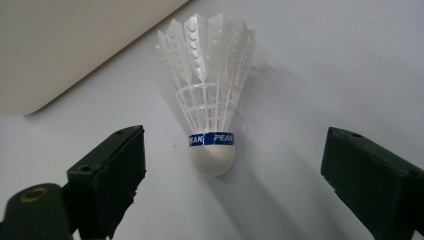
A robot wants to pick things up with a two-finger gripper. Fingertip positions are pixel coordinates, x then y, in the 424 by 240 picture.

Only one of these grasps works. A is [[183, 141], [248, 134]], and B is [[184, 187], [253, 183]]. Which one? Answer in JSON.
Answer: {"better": "A", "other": "slips"}

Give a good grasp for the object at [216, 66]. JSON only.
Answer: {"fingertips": [[151, 82], [276, 59]]}

